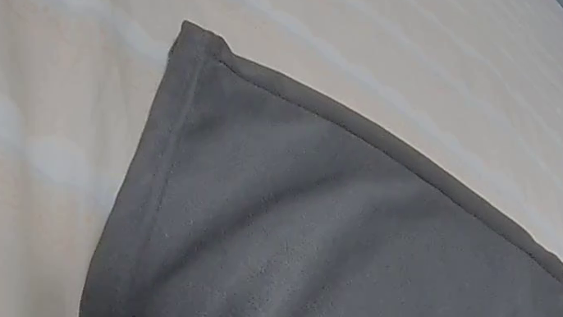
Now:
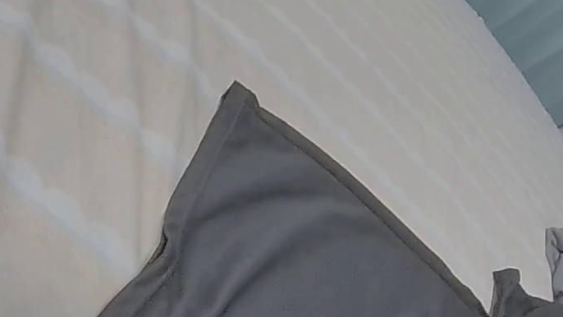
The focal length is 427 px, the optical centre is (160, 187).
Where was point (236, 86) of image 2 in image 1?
[189, 30]
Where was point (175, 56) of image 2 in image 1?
[80, 2]
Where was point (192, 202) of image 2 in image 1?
[133, 254]
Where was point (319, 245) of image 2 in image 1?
[363, 262]
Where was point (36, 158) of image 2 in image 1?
out of view
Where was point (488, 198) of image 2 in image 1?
[544, 121]
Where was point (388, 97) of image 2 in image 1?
[409, 11]
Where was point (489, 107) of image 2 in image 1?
[514, 10]
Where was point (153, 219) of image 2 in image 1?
[66, 302]
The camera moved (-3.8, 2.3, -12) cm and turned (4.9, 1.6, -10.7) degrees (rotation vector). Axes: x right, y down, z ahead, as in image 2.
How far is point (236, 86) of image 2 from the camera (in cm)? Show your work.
Same point in image 1: (189, 30)
Lens distortion: small
With the camera's turn undone = (189, 30) rotated by (-4.9, -1.6, 10.7) degrees = (201, 77)
Parallax in x = 201 - 236 = -35 px
Pixels from centre = 201 - 160 = 41 px
Depth = (focal length * move right - pixels from centre * move ahead) / parallax = (427 * (-3.8) - 41 * (-12)) / (-35) = (-1622.6 - (-492)) / (-35) = -1130.6 / (-35) = 32.3 cm
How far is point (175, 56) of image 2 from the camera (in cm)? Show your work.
Same point in image 1: (80, 2)
Lens distortion: too large to triangulate
Depth by eye ~ 31.1 cm
